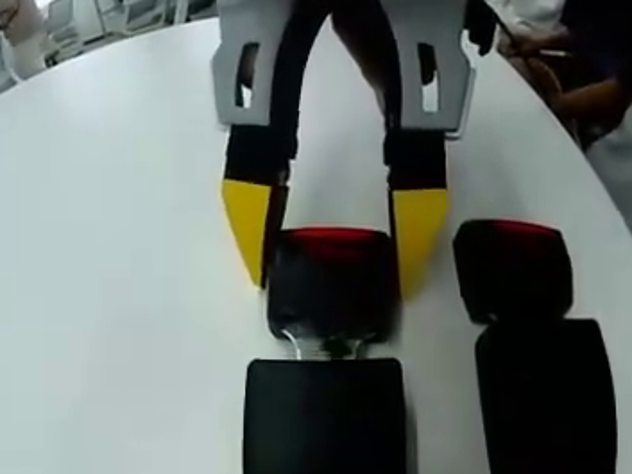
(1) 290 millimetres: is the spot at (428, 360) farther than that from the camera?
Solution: no
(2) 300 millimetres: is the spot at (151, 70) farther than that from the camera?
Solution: yes
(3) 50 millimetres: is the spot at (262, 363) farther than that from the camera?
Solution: yes
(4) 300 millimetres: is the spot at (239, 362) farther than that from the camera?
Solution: no
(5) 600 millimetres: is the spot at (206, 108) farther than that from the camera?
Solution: no
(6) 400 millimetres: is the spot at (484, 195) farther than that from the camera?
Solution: no
